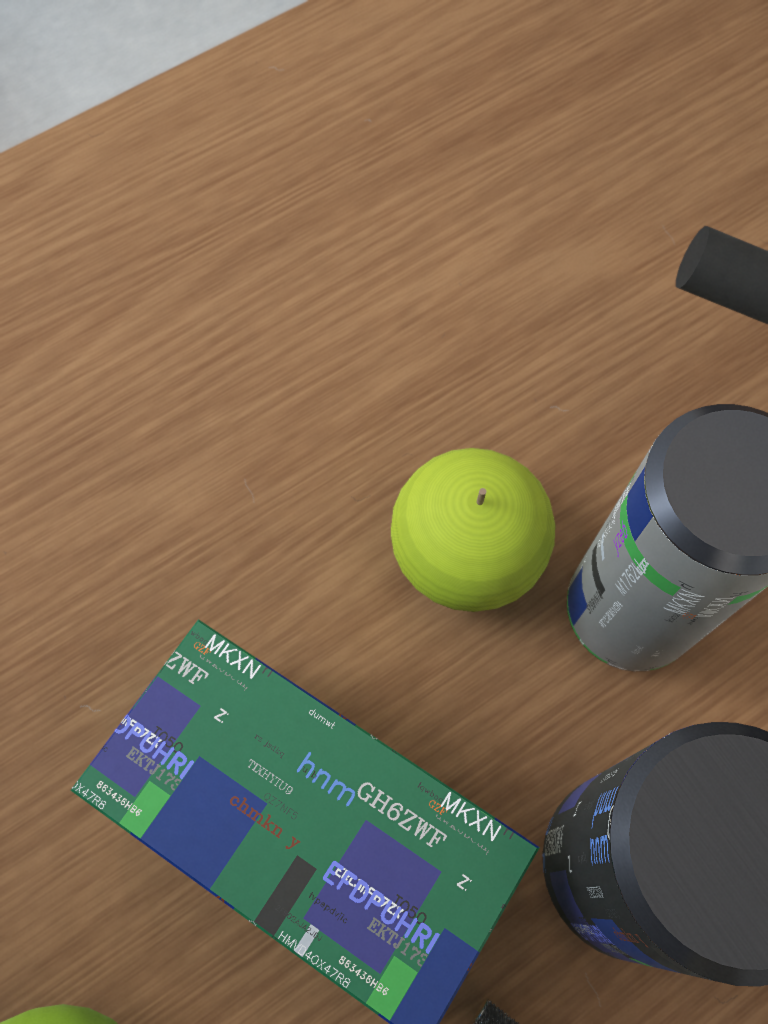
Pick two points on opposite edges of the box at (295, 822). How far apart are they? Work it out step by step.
Physical size ≈ 13.0 cm
Edge pixels: (129, 711), (482, 947)
Apparent size = sqrt((482 - 129)^2 + (947 - 711)^2) = 425 px
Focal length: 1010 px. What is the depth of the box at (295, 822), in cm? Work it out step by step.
Depth = focal length * physical size / apparent size = 1010 * 13.0 / 425 = 30.9 cm
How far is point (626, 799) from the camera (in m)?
0.267
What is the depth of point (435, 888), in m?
0.304
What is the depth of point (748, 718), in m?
0.395
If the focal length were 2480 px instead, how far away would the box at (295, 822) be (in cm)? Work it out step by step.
Depth = focal length * physical size / apparent size = 2480 * 13.0 / 425 = 75.9 cm
